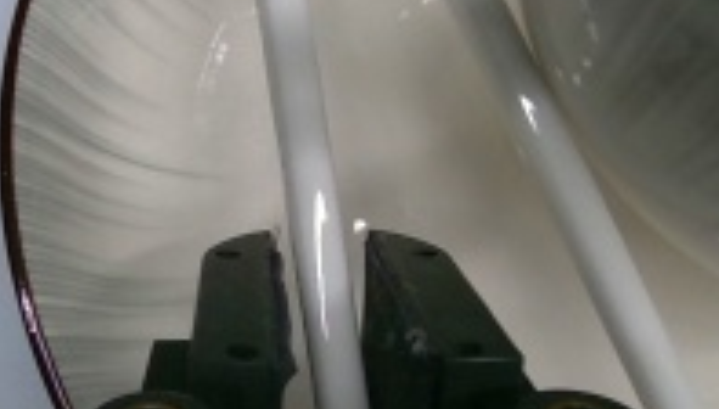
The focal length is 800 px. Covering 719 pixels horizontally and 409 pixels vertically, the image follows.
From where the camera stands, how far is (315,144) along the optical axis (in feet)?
0.34

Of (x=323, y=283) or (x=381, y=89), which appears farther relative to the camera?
(x=381, y=89)

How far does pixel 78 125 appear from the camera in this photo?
11.1cm

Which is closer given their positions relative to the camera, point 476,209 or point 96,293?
point 96,293

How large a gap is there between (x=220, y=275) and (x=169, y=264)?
0.092ft

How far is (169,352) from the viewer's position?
8.4 cm

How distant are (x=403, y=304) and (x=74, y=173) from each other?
5.1cm

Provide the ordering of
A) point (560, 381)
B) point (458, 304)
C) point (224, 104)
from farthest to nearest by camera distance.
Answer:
point (224, 104), point (560, 381), point (458, 304)

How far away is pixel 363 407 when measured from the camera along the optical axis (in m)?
0.09

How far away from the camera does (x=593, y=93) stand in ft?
0.31

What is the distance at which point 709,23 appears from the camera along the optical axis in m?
0.07

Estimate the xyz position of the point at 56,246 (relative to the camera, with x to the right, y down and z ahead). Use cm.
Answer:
(-3.9, 0.5, 9.9)

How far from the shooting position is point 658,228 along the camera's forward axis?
10.4 cm

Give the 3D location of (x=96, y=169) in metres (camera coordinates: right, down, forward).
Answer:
(-0.038, -0.005, 0.111)

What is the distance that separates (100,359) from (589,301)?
0.238 ft

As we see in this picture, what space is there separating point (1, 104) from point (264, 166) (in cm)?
4.3

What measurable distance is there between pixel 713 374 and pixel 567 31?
6.4 cm

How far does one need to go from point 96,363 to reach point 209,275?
0.02 metres

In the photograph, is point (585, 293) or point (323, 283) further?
point (585, 293)

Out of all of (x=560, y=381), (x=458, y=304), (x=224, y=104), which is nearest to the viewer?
(x=458, y=304)

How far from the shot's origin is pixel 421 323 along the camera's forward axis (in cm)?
8.1

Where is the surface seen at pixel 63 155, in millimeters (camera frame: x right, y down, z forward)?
(-41, -7, 106)

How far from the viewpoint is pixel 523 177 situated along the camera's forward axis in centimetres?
13.5
